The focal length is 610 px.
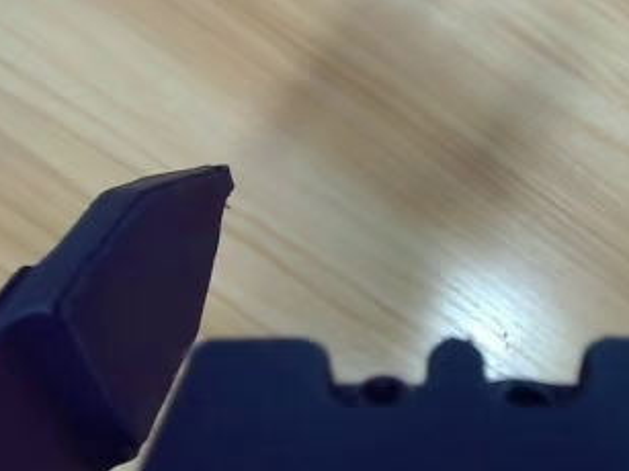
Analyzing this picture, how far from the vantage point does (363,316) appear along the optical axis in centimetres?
27.7

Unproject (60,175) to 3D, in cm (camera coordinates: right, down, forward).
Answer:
(-10.9, -2.7, 29.8)

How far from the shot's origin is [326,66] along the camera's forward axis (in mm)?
279

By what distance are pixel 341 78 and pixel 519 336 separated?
143 mm

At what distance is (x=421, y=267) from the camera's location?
0.27m

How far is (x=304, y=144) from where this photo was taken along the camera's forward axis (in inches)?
11.05

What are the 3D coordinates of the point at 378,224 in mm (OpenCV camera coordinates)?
(28, -5, 276)

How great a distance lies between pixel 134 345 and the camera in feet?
0.32

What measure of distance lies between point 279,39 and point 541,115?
124 mm

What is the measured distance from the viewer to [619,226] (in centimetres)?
25.7

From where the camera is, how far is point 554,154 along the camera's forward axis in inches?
10.31

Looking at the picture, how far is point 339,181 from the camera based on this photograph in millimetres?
278

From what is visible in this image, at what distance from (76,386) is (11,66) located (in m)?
0.25

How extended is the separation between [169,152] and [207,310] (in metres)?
0.07

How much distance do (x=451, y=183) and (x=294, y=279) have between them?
83 millimetres

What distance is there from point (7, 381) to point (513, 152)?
0.748 ft

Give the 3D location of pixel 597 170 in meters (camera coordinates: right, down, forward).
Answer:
(0.128, -0.029, 0.258)

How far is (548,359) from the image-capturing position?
0.26m
